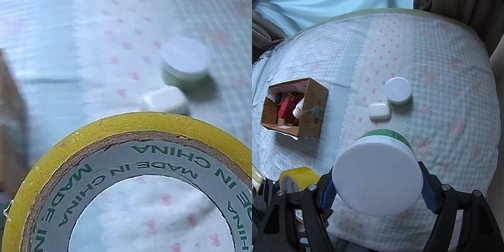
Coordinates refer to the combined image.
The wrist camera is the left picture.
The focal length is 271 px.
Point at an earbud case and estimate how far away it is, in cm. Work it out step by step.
Pixel: (165, 99)
Edges: (143, 96), (188, 102)
Apparent size = sqrt((188 - 143)^2 + (102 - 96)^2) = 45 px
Real size ≈ 6.0 cm
Distance = focal length * real size / apparent size = 271 * 6.0 / 45 = 36.1 cm
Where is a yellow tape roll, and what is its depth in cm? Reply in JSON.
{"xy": [150, 152], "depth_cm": 8.9}
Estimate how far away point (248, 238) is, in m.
0.09
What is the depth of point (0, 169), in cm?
21.2
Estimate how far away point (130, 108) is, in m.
0.35
